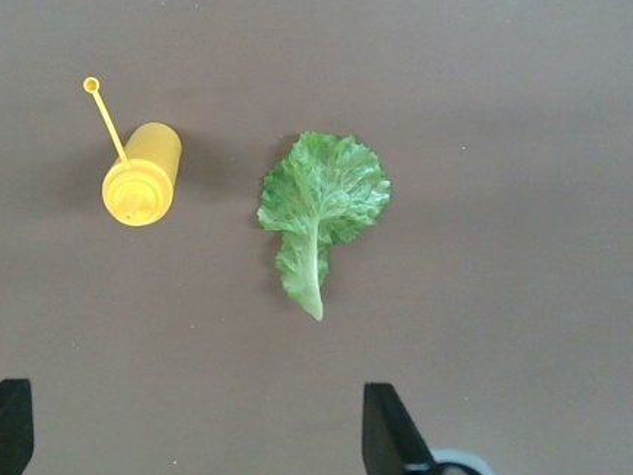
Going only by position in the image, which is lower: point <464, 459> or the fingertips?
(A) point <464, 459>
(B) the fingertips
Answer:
A
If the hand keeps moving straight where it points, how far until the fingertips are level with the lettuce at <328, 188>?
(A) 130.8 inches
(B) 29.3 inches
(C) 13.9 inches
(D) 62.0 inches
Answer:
C
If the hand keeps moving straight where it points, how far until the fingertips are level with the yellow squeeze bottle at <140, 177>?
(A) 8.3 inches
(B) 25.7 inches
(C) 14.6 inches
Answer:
A
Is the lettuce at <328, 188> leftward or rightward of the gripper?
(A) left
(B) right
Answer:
B
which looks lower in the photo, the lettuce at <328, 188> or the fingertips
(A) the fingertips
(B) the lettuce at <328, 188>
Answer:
A
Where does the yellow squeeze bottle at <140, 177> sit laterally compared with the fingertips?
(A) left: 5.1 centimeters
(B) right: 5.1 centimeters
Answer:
A
